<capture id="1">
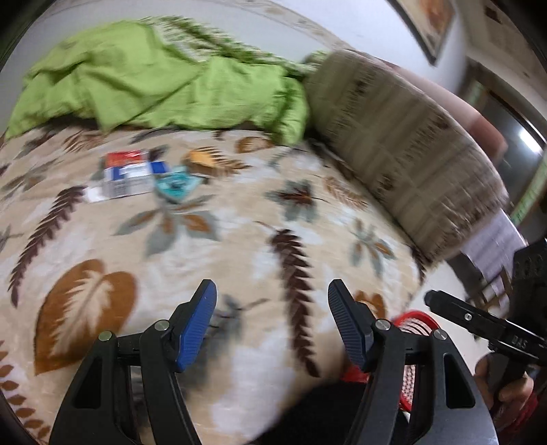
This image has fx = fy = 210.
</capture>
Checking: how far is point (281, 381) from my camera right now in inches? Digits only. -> 7.1
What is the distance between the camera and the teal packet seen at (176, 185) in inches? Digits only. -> 12.2
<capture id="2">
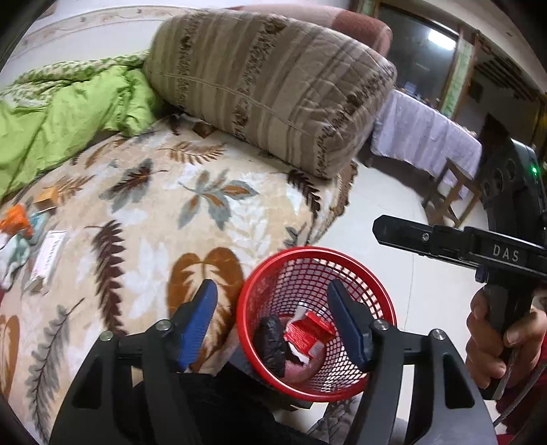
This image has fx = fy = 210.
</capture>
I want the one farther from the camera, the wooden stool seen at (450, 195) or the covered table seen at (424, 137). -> covered table
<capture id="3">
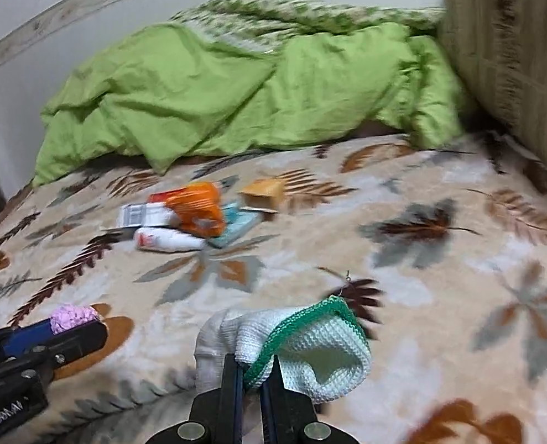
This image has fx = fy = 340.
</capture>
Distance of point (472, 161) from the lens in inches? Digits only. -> 20.6
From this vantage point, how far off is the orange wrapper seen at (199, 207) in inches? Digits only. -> 15.8
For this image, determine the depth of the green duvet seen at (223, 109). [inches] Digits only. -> 26.1
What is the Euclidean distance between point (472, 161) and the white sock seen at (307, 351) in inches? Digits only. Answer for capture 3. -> 22.0
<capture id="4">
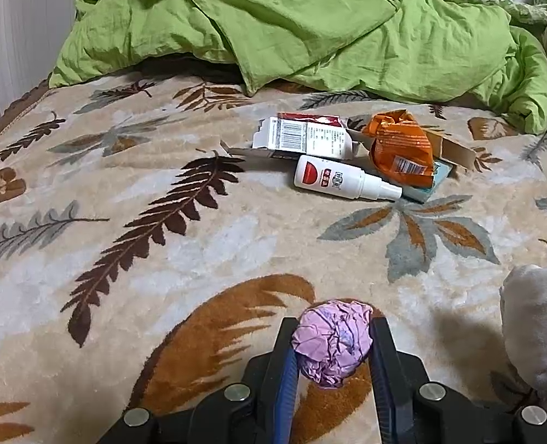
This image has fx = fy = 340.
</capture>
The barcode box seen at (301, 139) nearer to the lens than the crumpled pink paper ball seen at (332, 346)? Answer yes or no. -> No.
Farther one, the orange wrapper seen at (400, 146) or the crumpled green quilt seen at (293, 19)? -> crumpled green quilt
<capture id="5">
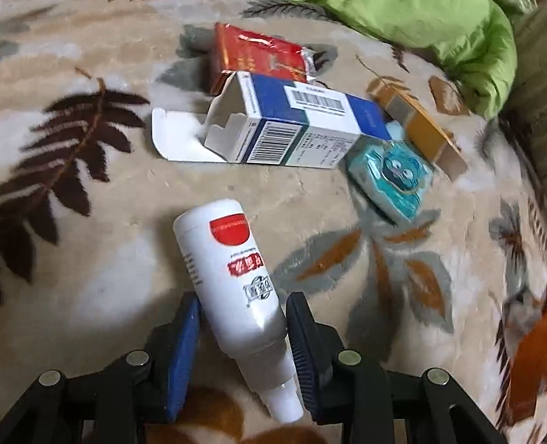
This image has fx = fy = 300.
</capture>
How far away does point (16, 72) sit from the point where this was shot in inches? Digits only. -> 4.7
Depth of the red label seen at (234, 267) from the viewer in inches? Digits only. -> 3.8
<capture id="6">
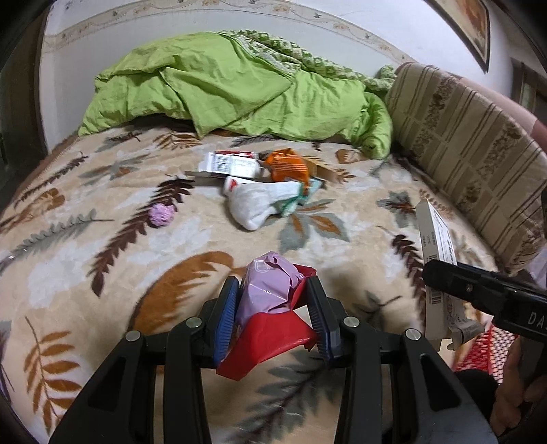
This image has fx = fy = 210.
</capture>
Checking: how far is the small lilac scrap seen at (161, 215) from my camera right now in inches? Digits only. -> 9.0
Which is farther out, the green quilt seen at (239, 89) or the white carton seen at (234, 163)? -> green quilt
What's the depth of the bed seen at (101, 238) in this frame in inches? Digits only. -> 7.7
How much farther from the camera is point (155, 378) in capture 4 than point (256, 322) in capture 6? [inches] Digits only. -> 2.7
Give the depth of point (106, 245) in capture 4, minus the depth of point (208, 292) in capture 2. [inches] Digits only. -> 5.0
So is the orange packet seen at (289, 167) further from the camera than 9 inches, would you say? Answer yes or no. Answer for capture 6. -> Yes.
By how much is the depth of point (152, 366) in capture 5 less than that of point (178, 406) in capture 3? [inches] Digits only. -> 6.3
